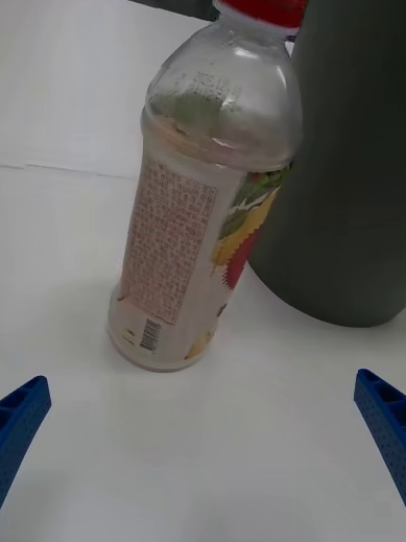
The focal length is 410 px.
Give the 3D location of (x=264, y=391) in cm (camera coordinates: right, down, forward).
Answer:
(3.8, 7.4, 25.4)

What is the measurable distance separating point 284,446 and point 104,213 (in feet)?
0.72

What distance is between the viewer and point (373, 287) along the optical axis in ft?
0.93

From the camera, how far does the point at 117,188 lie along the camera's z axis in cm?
36.2

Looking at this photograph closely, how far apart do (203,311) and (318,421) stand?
0.346 feet

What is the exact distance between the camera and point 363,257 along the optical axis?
0.27 metres

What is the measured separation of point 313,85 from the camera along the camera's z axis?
231 millimetres

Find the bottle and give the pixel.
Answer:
[203, 206]

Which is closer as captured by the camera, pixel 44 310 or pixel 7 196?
pixel 44 310

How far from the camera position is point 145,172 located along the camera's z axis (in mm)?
170

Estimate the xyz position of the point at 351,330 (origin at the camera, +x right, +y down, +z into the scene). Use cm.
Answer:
(11.3, 4.6, 31.3)

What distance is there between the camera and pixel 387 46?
0.629ft

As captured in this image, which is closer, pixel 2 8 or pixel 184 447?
pixel 184 447

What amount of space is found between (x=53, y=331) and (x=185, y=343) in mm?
81

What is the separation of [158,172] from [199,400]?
138 millimetres

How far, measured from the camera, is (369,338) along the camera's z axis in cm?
31.1

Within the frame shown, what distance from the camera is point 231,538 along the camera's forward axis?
0.629 feet

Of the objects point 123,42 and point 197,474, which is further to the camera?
point 123,42
